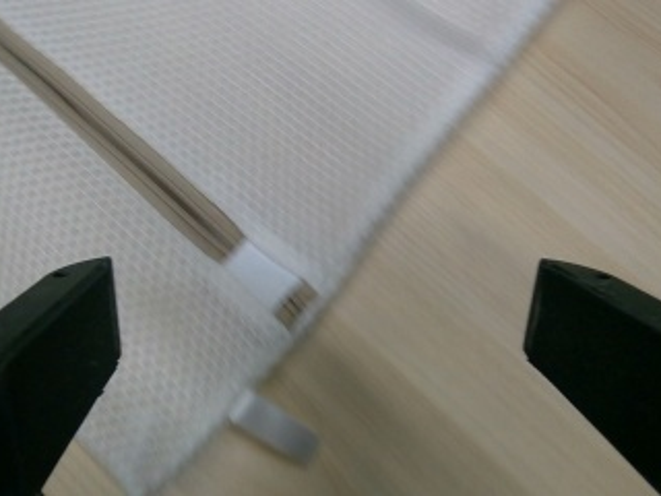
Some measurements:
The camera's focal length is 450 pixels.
Query: The small tag — how wide is it in reality (mm)?
Result: Around 13 mm across.
Query: Please estimate the real-world length of the small tag, taking its longest visible dimension. [mm]
Result: Best guess, 30 mm.
